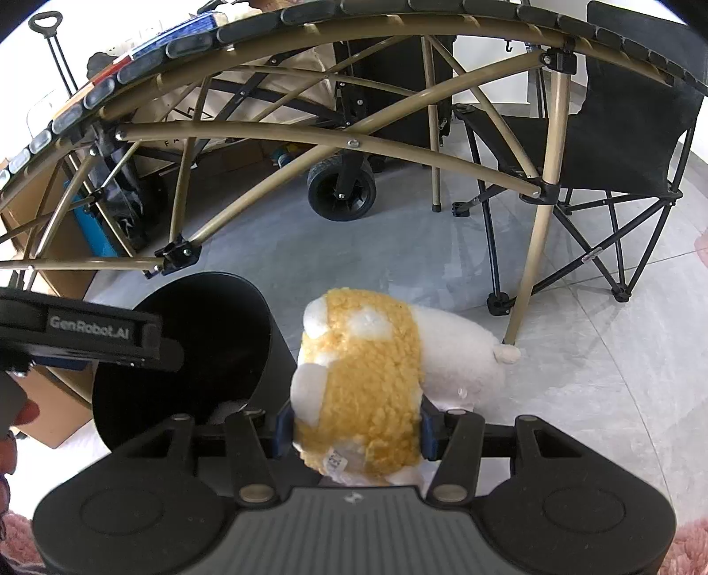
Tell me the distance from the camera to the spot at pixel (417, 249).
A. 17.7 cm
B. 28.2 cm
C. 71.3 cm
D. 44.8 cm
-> C
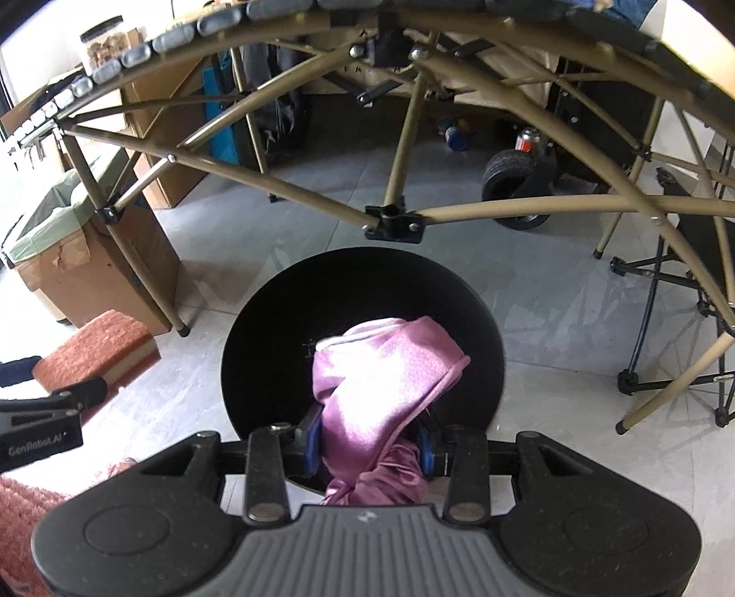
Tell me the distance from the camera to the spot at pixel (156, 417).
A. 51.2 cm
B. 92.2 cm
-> A
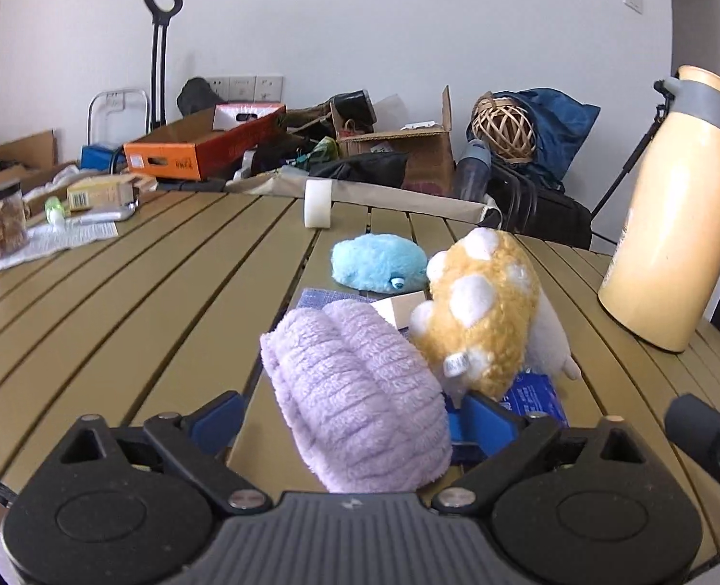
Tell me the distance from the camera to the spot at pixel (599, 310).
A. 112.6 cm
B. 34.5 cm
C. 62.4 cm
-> B
